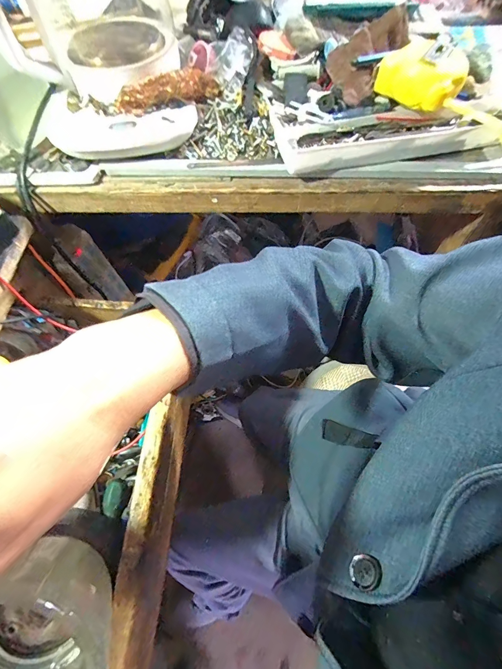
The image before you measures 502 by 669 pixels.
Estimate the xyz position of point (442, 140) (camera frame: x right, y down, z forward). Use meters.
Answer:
(0.210, -0.212, 0.362)

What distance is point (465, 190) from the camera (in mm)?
363

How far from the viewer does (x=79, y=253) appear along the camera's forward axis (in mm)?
504

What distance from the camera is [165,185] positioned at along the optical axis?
0.383 metres

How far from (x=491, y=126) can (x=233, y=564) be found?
0.667 meters

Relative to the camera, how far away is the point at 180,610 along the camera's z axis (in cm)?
88.0

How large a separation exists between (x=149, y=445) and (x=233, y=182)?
0.307 metres

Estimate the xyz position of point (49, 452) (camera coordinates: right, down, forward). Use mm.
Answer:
(-76, 45, 125)

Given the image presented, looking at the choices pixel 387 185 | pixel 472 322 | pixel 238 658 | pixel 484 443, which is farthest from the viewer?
pixel 238 658

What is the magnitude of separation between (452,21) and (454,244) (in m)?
1.603

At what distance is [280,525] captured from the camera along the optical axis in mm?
514

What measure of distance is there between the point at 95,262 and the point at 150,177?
217mm

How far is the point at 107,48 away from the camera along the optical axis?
38.8cm

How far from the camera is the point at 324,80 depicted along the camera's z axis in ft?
1.278

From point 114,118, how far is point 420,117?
34.8 centimetres

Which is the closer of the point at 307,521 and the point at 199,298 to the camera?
the point at 199,298

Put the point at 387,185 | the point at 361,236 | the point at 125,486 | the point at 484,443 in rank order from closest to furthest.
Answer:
1. the point at 484,443
2. the point at 387,185
3. the point at 125,486
4. the point at 361,236

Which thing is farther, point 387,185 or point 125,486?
point 125,486

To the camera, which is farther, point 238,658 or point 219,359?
point 238,658

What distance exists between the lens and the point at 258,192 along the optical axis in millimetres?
377

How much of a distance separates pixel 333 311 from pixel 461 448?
0.122 m

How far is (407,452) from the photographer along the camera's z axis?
21.4cm

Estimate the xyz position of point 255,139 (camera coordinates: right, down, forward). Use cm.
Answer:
(0.5, -22.7, 38.5)
